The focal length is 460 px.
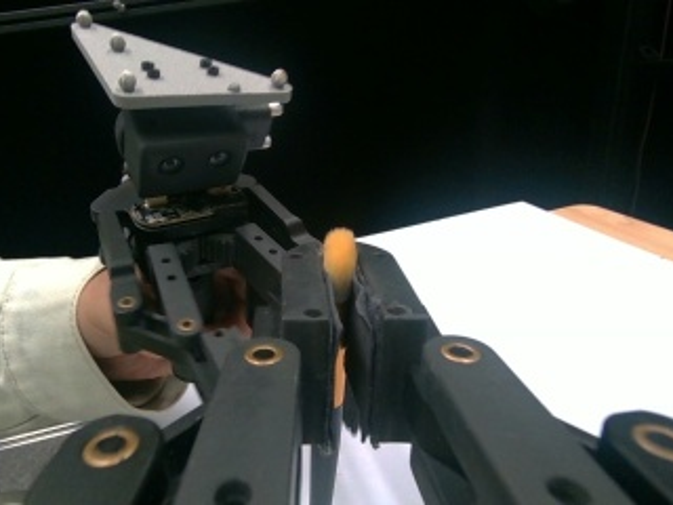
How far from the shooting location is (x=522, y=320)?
0.388 meters

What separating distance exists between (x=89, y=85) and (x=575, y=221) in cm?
96.6

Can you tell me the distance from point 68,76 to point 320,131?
22.99 inches

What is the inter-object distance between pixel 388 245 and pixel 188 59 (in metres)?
0.392

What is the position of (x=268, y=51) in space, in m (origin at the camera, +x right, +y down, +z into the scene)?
(-0.160, -0.465, 1.045)

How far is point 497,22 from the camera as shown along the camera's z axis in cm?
122.0

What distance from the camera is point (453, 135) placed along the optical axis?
1287 mm

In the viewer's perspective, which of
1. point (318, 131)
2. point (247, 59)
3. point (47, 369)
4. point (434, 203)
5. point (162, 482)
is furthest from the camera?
point (434, 203)

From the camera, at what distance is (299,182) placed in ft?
3.876

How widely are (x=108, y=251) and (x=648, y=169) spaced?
5.172 feet

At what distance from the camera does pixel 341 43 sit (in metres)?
1.098

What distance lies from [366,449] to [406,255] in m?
0.271

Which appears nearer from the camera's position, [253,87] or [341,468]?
[253,87]

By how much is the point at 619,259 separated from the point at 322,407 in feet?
1.577

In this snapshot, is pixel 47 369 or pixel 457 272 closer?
pixel 47 369

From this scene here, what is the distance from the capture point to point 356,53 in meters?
1.119

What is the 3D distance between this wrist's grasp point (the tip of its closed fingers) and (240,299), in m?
0.117

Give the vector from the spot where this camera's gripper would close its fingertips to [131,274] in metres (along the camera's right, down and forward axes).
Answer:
(-0.071, 0.001, 0.043)

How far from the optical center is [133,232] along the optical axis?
0.603ft

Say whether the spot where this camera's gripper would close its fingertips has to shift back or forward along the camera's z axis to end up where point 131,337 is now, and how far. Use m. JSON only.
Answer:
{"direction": "forward", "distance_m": 0.027}

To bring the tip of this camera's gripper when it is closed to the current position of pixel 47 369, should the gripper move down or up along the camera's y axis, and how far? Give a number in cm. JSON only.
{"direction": "down", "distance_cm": 5.4}

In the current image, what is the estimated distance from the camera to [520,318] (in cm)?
39.2

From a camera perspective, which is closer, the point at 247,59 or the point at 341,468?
the point at 341,468

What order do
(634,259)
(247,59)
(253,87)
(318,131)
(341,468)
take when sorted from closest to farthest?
(253,87), (341,468), (634,259), (247,59), (318,131)

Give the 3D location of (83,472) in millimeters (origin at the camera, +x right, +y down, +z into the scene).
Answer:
(-28, 24, 47)

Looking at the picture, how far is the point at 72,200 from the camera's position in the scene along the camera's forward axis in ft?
3.340

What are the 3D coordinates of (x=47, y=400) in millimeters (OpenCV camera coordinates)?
(-153, 78, 227)
